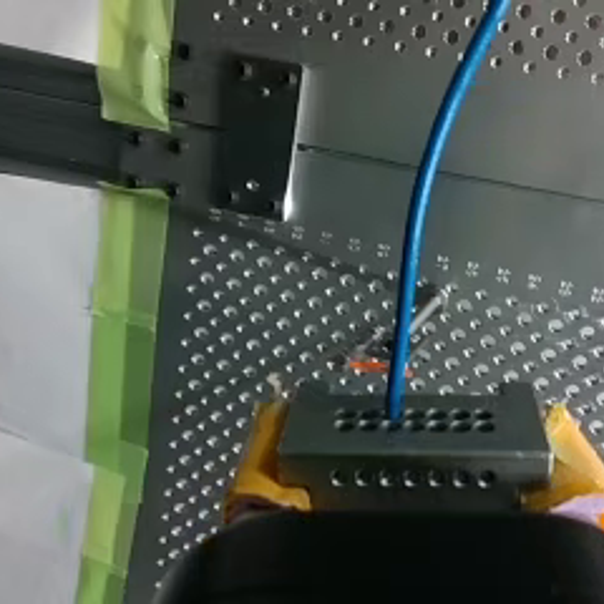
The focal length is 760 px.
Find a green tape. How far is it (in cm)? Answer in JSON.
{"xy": [119, 61], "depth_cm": 49.9}
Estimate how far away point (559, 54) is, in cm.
44.4
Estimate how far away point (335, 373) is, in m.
0.52
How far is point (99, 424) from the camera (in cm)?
57.3
